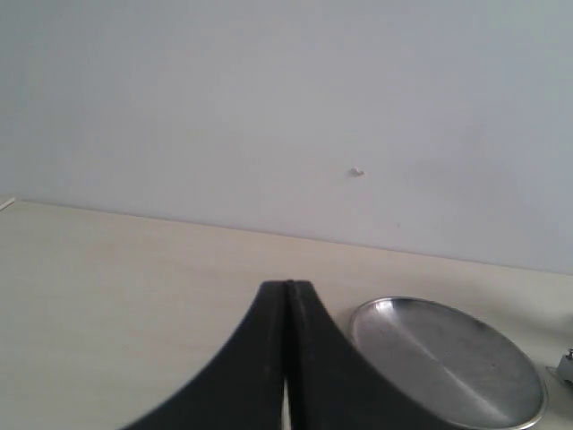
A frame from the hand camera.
Relative to the end effector, the plate at [448, 357] falls on the right.
The remaining forward travel before the fingers are even with the plate at [448, 357] is 28 cm.
Aligning the fingers with the plate at [448, 357], as seen in the wrist camera, takes a vertical move of 26 cm down.
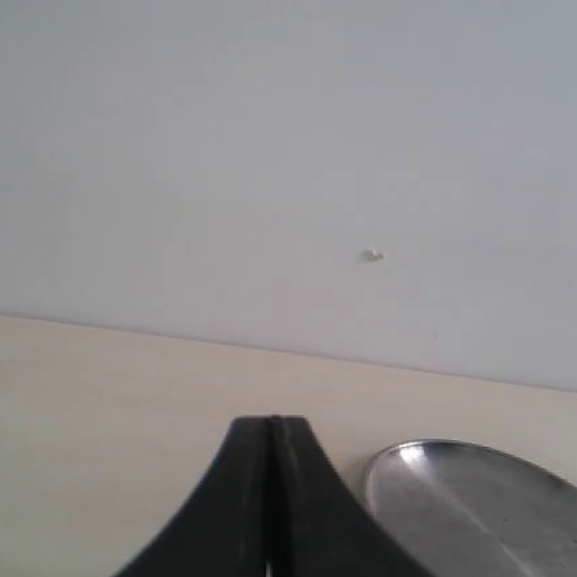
Relative to the end effector, the plate at [511, 547] falls on the right.
The remaining forward travel before the fingers are even with the plate at [511, 547] is 27 cm.
Aligning the fingers with the plate at [511, 547], as seen in the wrist camera, takes a vertical move of 26 cm down.
